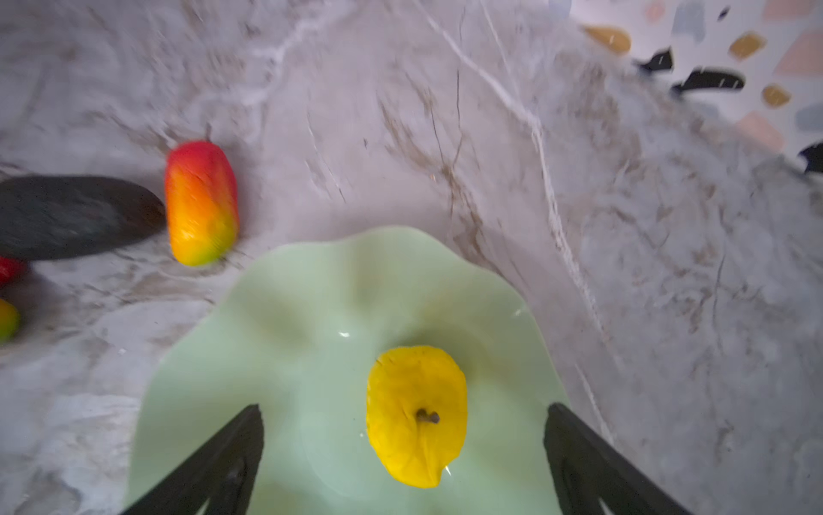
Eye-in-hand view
### Fingertips: closer than 0.27 meters to the red-orange-yellow fruit @ 201,185?
[A] No
[B] Yes
B

### What left/right and up/down correction puts the dark oval fruit @ 64,217 dead ahead of the jaws?
[A] left 0.199 meters / down 0.029 meters
[B] right 0.199 meters / up 0.029 meters
[C] left 0.199 meters / up 0.029 meters
[D] right 0.199 meters / down 0.029 meters
C

### Relative to the gripper, how far over to the left or right is the yellow fruit @ 416,390?
right 0.007 meters

### The gripper tips — how far from the mint fruit bowl @ 324,304?
[A] 0.460 meters
[B] 0.926 meters
[C] 0.228 meters
[D] 0.113 meters
D

### After going 0.1 meters forward, am I still short of the yellow fruit @ 416,390?
[A] No
[B] Yes
A

